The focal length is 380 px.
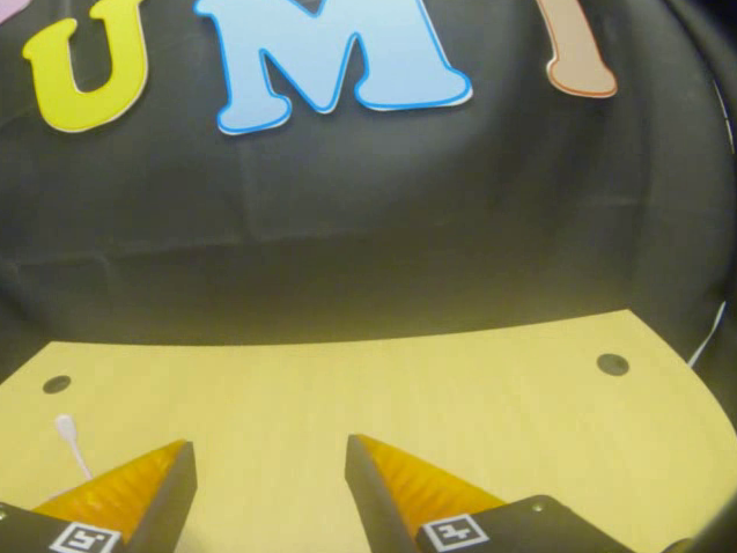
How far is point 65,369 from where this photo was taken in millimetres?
451

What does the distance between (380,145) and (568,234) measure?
0.306m

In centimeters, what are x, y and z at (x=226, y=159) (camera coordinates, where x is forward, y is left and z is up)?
(49.7, 20.1, 20.1)

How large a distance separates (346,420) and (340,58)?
520 millimetres

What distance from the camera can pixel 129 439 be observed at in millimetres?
336

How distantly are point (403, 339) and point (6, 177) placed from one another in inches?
33.19

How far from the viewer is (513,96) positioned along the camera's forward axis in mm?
416

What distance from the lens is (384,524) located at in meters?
0.088

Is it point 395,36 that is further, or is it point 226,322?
point 226,322

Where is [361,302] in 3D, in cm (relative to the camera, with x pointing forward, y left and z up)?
(56.7, 1.0, -4.5)

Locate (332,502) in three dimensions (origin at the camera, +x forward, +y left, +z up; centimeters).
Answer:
(28.6, 1.7, -23.5)

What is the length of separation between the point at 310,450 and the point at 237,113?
51.3 cm

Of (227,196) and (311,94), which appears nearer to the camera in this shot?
(311,94)

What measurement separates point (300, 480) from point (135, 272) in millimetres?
484

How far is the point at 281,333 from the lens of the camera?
23.54 inches

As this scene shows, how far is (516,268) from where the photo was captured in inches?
20.63

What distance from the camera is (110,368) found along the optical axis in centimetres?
47.1

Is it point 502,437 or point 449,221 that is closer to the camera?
point 502,437

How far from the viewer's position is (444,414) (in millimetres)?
400

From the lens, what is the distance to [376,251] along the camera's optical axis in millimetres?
534

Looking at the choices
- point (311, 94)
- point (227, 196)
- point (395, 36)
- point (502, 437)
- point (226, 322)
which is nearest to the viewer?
point (502, 437)

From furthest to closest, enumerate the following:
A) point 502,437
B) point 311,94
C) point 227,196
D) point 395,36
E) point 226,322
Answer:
point 226,322, point 227,196, point 311,94, point 395,36, point 502,437

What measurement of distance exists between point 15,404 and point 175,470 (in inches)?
20.94
